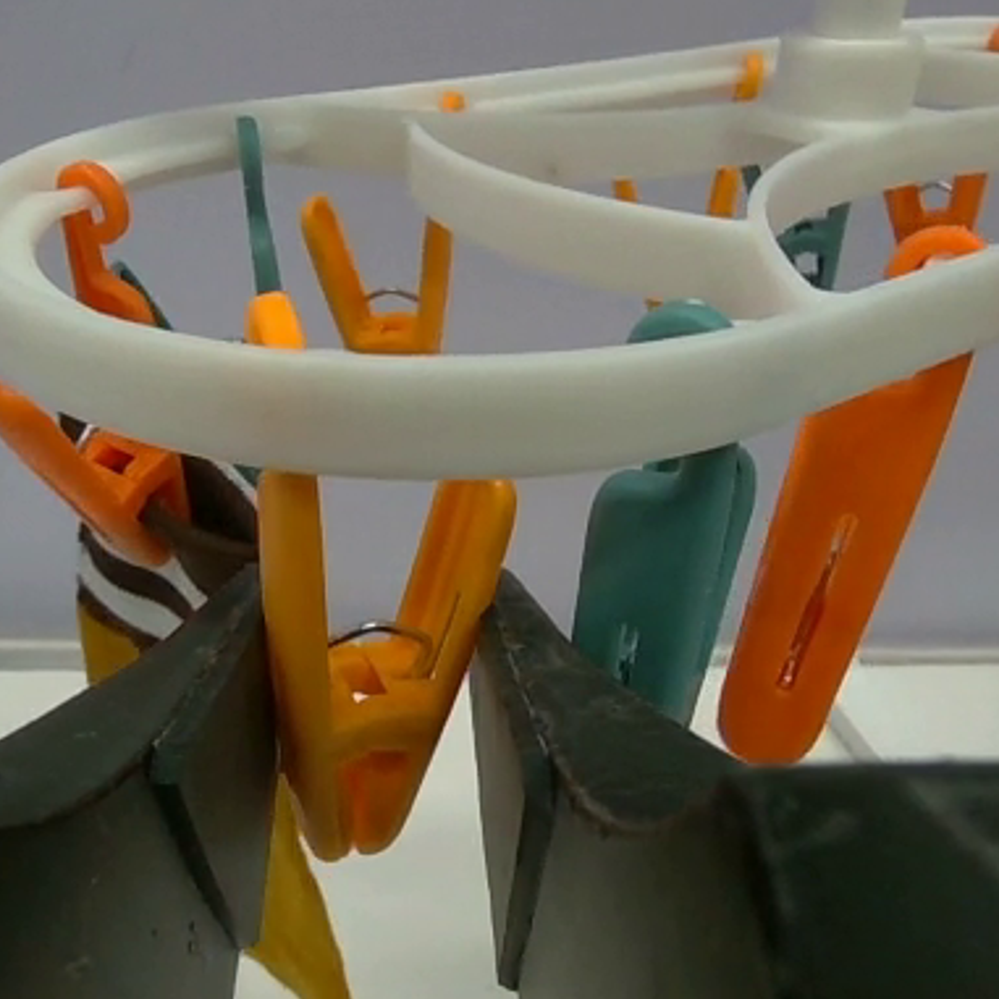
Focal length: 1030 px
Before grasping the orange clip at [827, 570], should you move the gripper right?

Yes

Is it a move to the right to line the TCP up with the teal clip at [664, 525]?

Yes

